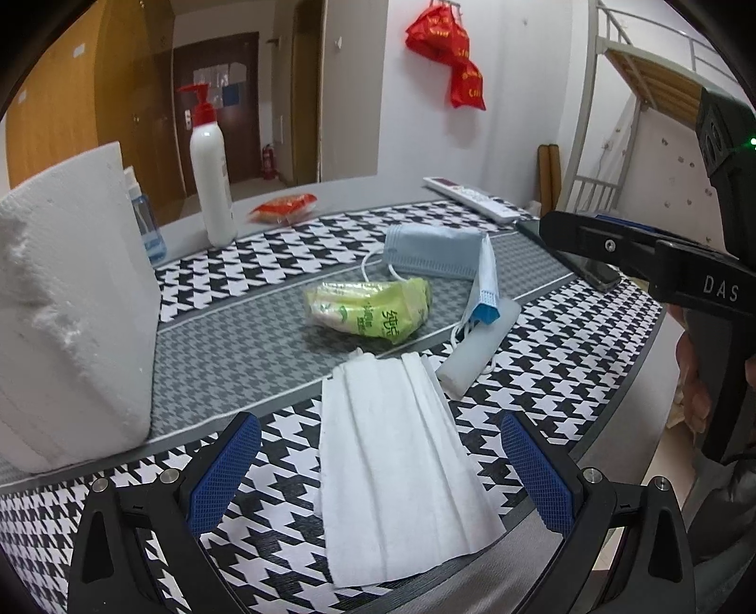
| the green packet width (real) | 1.4 inches |
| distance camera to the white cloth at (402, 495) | 4.5 inches |
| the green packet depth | 7.2 inches |
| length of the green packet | 3.1 inches |
